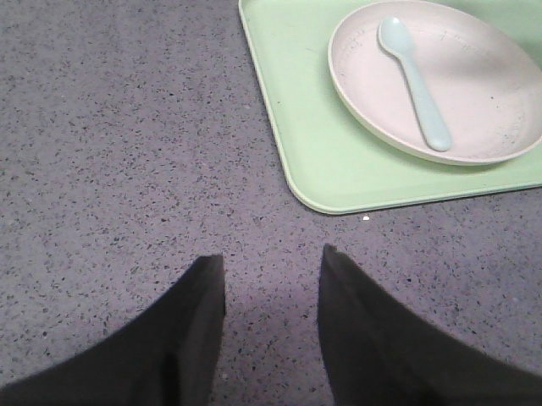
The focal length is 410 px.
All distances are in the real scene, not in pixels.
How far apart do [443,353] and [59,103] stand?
33.7 cm

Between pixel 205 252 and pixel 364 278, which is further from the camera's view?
pixel 205 252

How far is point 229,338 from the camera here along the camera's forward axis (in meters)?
0.249

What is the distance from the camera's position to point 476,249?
303 millimetres

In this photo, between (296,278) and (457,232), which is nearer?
(296,278)

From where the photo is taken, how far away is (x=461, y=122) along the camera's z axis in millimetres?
365

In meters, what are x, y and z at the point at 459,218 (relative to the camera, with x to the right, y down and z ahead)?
(0.142, 0.026, 0.316)

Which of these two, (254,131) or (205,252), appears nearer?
(205,252)

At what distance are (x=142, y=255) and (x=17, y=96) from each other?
173 millimetres

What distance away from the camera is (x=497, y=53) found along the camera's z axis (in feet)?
1.320

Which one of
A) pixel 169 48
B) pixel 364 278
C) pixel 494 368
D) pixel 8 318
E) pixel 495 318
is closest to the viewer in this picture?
pixel 494 368

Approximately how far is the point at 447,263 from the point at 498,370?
249mm

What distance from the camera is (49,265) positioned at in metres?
0.258

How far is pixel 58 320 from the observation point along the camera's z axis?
0.242 meters

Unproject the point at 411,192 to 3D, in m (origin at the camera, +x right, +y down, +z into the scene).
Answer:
(0.107, 0.006, 0.320)

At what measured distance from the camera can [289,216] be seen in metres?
0.299

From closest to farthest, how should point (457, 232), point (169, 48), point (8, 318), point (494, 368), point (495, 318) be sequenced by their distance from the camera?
point (494, 368) → point (8, 318) → point (495, 318) → point (457, 232) → point (169, 48)

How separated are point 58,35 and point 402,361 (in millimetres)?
402

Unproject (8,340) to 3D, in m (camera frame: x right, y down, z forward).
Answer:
(-0.147, 0.087, 0.233)

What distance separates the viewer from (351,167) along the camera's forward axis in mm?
328

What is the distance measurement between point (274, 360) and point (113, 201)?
0.492ft

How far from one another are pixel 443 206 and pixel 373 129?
0.080 m

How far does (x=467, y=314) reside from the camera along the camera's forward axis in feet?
0.903
